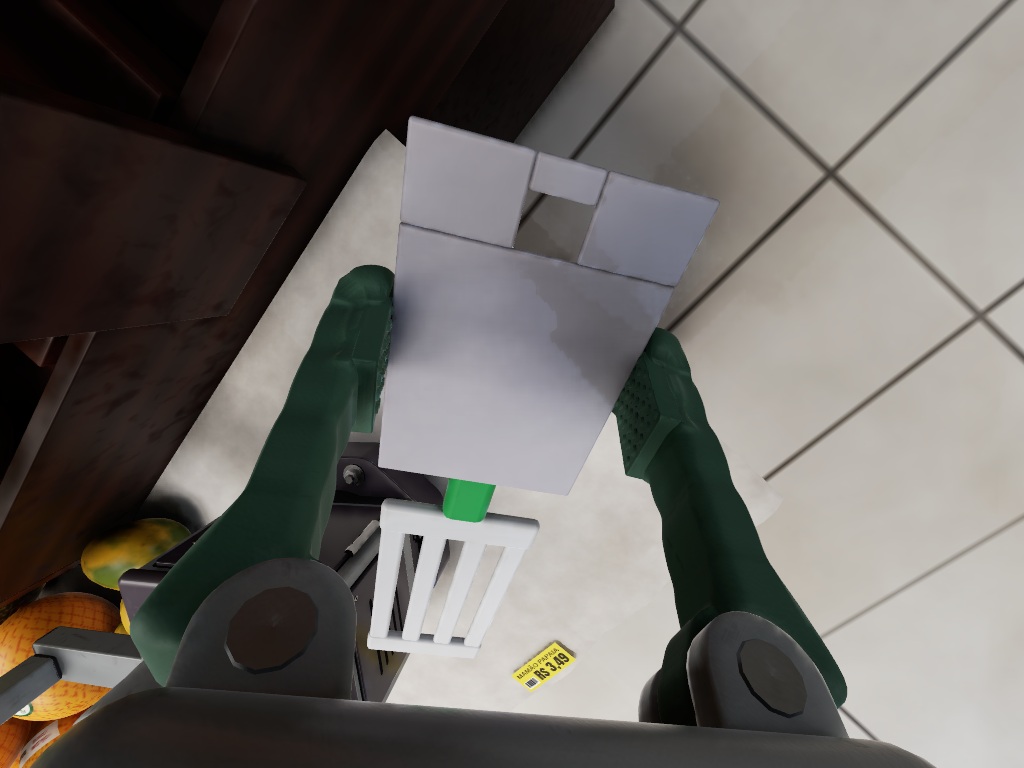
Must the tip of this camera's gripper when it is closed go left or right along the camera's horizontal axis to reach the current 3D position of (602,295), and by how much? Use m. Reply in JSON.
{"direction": "right", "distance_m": 0.023}

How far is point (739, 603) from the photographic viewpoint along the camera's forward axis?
72 millimetres

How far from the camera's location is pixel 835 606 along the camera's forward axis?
47.30 inches

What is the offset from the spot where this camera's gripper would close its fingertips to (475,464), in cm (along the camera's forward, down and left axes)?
(2.1, 4.0, 1.3)

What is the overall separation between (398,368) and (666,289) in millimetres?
76

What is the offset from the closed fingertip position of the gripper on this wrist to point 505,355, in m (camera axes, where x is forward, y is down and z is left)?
(-0.009, 0.004, 0.002)

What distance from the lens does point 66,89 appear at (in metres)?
0.288

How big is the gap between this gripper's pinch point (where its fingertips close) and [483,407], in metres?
0.022

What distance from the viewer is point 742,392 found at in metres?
1.113

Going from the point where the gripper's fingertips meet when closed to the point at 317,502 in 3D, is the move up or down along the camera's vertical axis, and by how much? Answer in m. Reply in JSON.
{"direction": "down", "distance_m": 0.031}

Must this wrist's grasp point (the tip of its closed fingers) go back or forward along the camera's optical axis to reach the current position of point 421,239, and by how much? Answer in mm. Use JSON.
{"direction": "back", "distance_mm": 30}

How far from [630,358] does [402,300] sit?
0.212 feet

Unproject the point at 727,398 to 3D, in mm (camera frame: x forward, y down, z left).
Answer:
(1124, 36, -540)

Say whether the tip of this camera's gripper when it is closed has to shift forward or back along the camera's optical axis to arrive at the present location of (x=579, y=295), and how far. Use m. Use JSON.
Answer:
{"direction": "back", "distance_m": 0.020}

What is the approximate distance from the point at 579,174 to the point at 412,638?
258 millimetres

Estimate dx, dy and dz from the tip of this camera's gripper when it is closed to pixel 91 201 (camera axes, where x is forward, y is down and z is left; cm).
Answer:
(12.3, -9.3, 24.3)

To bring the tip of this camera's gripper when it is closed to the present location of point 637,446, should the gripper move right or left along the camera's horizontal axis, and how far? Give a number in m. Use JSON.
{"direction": "right", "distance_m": 0.032}

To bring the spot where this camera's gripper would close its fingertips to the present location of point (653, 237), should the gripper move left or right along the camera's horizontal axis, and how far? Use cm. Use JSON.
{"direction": "right", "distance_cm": 3.3}

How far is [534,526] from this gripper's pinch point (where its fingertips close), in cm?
8.9

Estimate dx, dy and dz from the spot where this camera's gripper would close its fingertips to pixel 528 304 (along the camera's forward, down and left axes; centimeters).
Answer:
(-1.9, -0.8, -0.4)
